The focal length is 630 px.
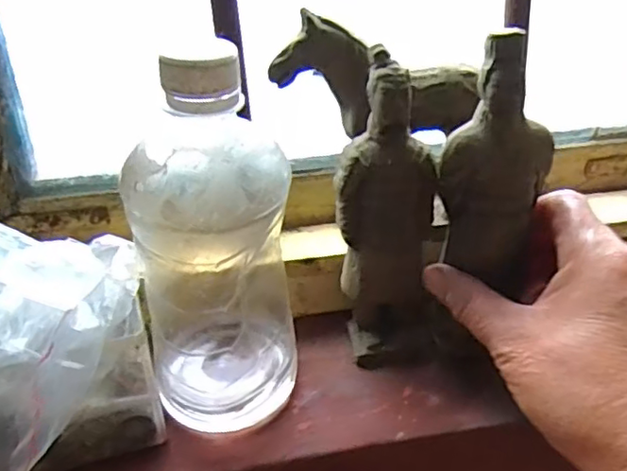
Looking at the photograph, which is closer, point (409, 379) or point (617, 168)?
point (409, 379)

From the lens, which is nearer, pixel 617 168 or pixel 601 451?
pixel 601 451

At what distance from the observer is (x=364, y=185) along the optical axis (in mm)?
291

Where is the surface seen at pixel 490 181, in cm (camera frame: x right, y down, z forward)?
(7.9, -2.4, 28.2)

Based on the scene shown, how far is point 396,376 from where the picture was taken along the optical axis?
32.5 centimetres

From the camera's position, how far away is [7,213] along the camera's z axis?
356mm

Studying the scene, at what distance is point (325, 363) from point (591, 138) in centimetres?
22.3

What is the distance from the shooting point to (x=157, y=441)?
29.1 centimetres

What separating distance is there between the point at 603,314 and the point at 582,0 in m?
0.333

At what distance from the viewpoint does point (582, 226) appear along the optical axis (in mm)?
279

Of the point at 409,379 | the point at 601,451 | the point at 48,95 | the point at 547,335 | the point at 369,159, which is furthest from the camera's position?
the point at 48,95

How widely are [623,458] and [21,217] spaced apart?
0.320m

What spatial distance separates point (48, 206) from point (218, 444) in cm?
16.9

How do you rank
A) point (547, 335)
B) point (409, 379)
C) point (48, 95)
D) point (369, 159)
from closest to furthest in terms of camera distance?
point (547, 335), point (369, 159), point (409, 379), point (48, 95)

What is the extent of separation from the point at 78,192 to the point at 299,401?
0.579ft

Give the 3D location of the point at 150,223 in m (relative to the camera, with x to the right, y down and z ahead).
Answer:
(-0.062, -0.004, 0.239)

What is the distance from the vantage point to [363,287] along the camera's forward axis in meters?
0.316

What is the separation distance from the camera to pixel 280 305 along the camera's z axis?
309 millimetres

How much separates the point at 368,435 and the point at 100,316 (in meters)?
0.133

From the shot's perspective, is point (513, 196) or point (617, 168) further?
point (617, 168)

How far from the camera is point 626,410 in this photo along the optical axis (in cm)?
23.2

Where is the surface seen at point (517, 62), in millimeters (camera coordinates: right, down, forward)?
(86, -72, 265)

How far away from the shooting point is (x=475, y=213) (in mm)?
292
